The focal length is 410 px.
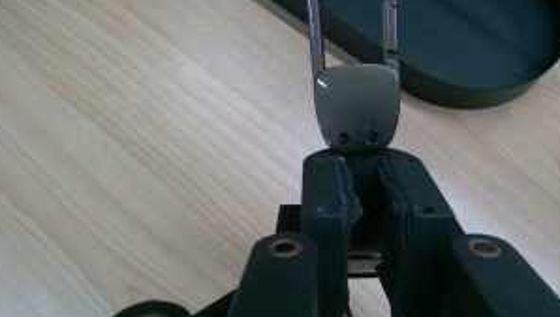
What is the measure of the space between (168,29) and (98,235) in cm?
14.8

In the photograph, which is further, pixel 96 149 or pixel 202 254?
pixel 96 149

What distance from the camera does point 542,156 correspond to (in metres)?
0.253

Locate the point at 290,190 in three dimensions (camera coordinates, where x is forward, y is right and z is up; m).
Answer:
(0.256, 0.007, -0.020)

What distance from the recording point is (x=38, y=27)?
0.999ft

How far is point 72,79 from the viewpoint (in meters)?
0.289

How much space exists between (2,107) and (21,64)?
3.3 centimetres

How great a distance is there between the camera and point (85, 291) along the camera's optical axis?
0.243 metres

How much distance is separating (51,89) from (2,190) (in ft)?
0.233

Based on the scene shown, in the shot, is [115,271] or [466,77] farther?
[466,77]

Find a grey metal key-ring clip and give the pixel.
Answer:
[354,75]

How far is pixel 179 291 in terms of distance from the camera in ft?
0.785

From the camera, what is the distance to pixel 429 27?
0.289 meters

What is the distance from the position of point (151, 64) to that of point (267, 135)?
96mm

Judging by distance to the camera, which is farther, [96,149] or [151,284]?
[96,149]

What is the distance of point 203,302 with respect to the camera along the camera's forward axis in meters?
0.236

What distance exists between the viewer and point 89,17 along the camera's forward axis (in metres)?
0.305

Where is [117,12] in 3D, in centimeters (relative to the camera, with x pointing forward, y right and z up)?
(30.6, -11.5, 10.5)
